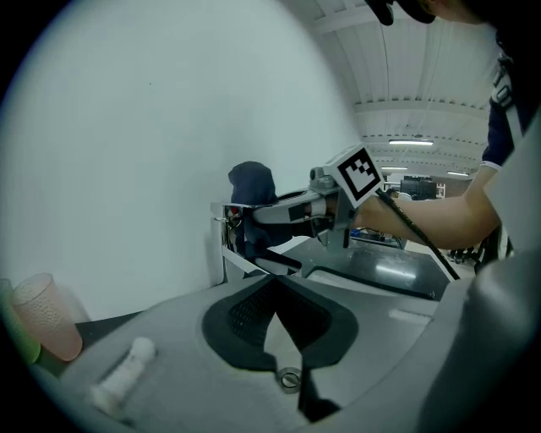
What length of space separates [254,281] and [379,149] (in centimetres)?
554.8

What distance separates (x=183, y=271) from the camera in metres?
0.196

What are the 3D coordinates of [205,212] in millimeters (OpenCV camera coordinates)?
(-122, -4, 223)

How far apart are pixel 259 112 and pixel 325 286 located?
38.7cm

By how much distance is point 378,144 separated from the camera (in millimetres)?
2937

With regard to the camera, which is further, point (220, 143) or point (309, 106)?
point (309, 106)

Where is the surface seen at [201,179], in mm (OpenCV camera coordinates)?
(-125, -63, 209)

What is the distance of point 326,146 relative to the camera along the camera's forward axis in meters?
0.660

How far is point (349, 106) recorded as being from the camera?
1367 mm

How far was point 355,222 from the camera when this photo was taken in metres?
0.187

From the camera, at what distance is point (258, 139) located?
296 millimetres

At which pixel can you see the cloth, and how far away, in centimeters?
(252, 182), 17.3 centimeters

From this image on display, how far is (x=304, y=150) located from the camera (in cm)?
47.7

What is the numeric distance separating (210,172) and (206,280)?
0.710 feet

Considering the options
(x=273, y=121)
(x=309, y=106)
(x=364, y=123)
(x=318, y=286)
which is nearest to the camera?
(x=318, y=286)

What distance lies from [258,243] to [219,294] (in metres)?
0.106

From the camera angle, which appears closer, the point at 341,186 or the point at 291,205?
the point at 341,186

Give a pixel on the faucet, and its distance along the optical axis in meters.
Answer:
(225, 245), 0.180 meters

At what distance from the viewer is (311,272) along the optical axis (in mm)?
296
